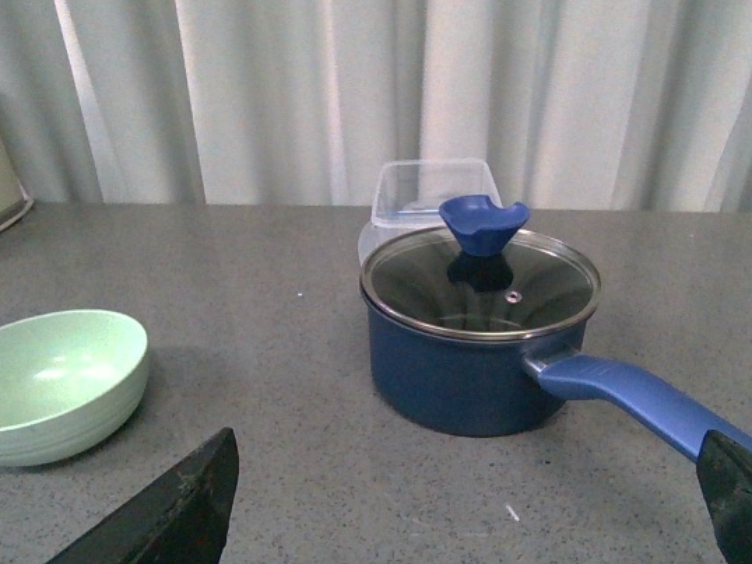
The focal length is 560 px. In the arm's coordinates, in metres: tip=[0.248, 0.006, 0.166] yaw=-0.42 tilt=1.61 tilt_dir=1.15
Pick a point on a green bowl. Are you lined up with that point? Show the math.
Green bowl: pixel (51, 382)
Where the gripper would land if lowered vertically: below the image
Error right in the image: about -0.279 m
Error up in the image: about 0.258 m
Image right, in the arm's axes = (cos(yaw), sin(yaw)) = (cos(-0.42), sin(-0.42)) = (0.913, -0.408)
Image up, in the arm's axes = (-sin(yaw), cos(yaw)) = (0.408, 0.913)
Move = error right * image right + error up * image up = -0.279 * (0.913, -0.408) + 0.258 * (0.408, 0.913) = (-0.149, 0.349) m
New position = tip + move = (0.248, 0.006) + (-0.149, 0.349) = (0.099, 0.355) m
Distance to move = sqrt((-0.149)^2 + 0.349^2) = 0.379 m
Lined up (within 0.02 m)? 0.379 >= 0.02, so no
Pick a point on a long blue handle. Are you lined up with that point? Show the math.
Long blue handle: pixel (664, 412)
Where the gripper would land if lowered vertically: below the image
Error right in the image: about 0.105 m
Error up in the image: about 0.126 m
Image right, in the arm's axes = (cos(yaw), sin(yaw)) = (cos(-0.42), sin(-0.42)) = (0.913, -0.408)
Image up, in the arm's axes = (-sin(yaw), cos(yaw)) = (0.408, 0.913)
Move = error right * image right + error up * image up = 0.105 * (0.913, -0.408) + 0.126 * (0.408, 0.913) = (0.147, 0.072) m
New position = tip + move = (0.248, 0.006) + (0.147, 0.072) = (0.395, 0.078) m
Distance to move = sqrt(0.147^2 + 0.072^2) = 0.164 m
Lined up (within 0.02 m)? 0.164 >= 0.02, so no
